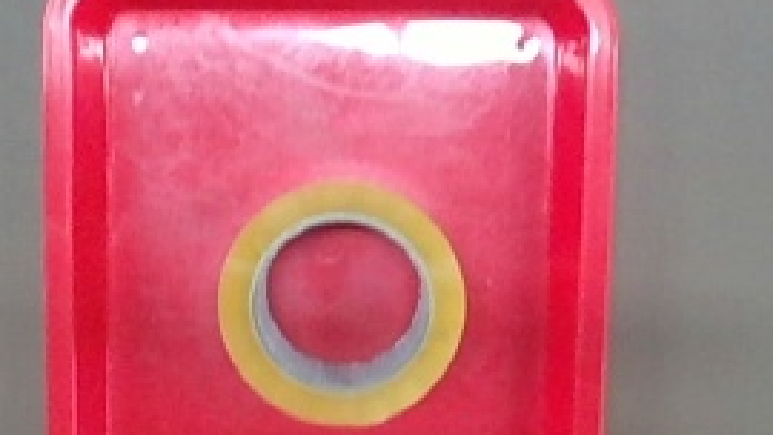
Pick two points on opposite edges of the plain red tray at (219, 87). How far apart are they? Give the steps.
True span ≈ 26.2 cm
Edges: (50, 303), (605, 303)
Span in pixels = 605 - 50 = 555 px
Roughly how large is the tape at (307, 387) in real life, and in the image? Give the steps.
True span ≈ 11.1 cm
Edges: (219, 303), (465, 303)
Span in pixels = 465 - 219 = 246 px
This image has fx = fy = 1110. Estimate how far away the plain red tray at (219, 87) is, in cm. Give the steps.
Distance from the camera = focal length · true span / span in pixels = 1110 · 26.2 / 555 = 52.4 cm
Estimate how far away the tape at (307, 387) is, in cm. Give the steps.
Distance from the camera = focal length · true span / span in pixels = 1110 · 11.1 / 246 = 50.1 cm
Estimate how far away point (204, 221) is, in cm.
54.6
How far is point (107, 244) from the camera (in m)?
0.548
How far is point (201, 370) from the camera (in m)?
0.555
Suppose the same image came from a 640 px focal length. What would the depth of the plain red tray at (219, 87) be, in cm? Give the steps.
Distance from the camera = focal length · true span / span in pixels = 640 · 26.2 / 555 = 30.2 cm
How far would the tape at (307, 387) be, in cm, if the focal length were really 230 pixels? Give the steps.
Distance from the camera = focal length · true span / span in pixels = 230 · 11.1 / 246 = 10.4 cm
